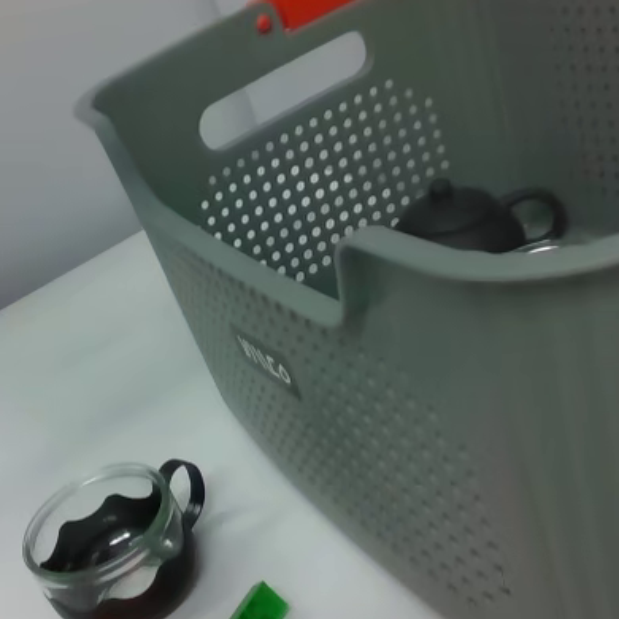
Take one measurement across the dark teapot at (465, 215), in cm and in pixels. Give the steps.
Physical span ≈ 9.4 cm
Edge pixels: (405, 210), (565, 225)
Span in the image = √((565 - 405)² + (225 - 210)²) = 161 px
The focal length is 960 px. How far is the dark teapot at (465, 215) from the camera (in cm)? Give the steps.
Depth = focal length · physical span / span in the image = 960 · 9.4 / 161 = 56.0 cm
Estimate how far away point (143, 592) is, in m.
0.430
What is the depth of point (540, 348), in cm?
22.9
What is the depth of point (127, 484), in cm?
47.7
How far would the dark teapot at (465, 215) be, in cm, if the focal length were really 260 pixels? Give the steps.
Depth = focal length · physical span / span in the image = 260 · 9.4 / 161 = 15.2 cm
